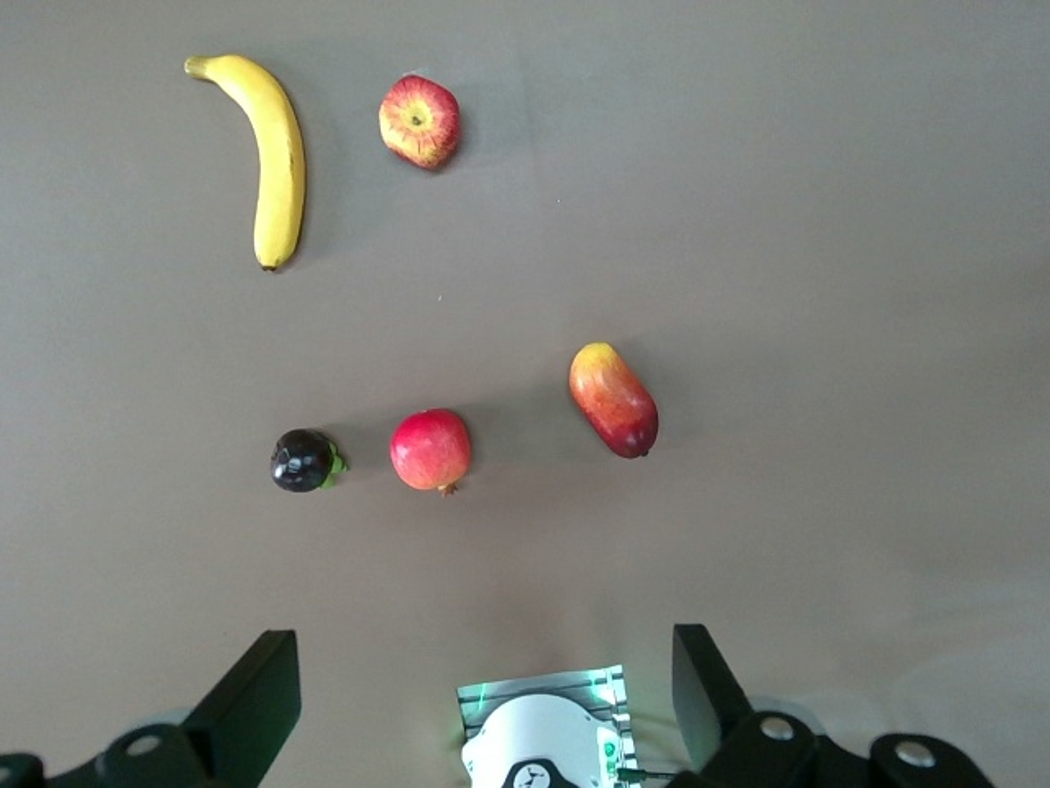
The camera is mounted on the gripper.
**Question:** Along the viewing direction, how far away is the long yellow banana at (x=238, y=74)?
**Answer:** roughly 54.5 centimeters

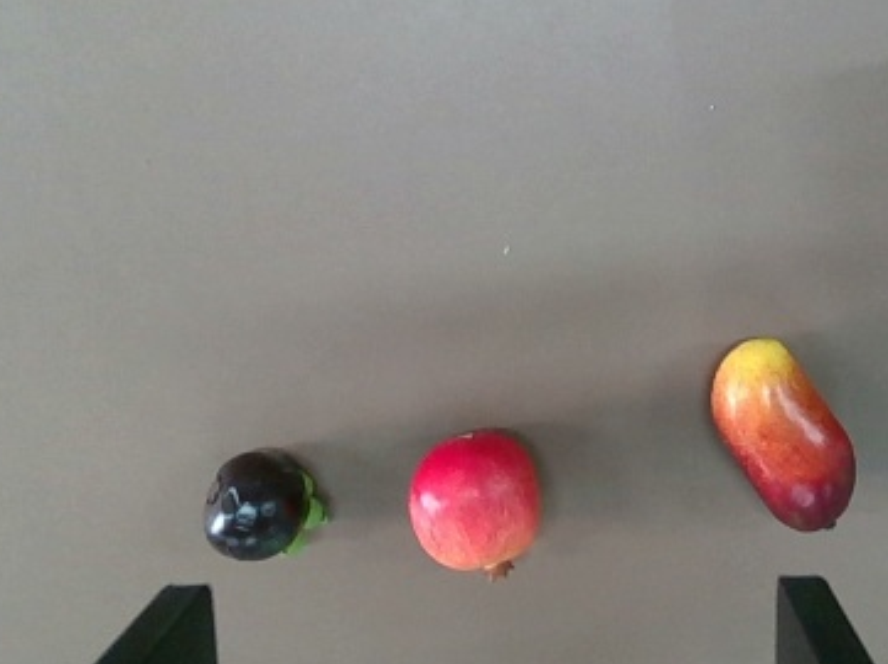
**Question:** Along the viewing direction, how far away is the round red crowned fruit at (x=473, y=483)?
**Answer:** roughly 53.6 centimeters

